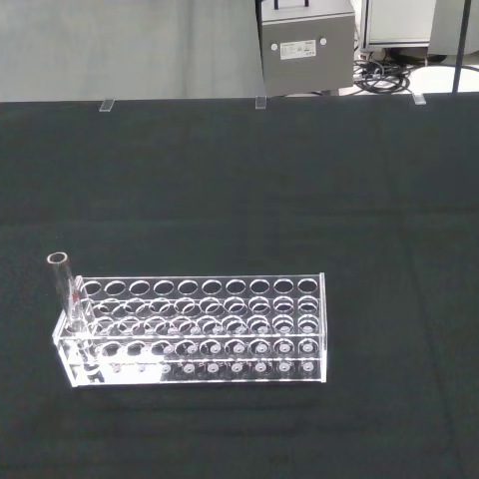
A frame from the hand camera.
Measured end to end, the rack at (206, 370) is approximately 0.25 m.
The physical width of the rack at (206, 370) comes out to 0.10 m.
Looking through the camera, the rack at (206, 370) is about 0.61 m away.
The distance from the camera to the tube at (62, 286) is 0.54 m.
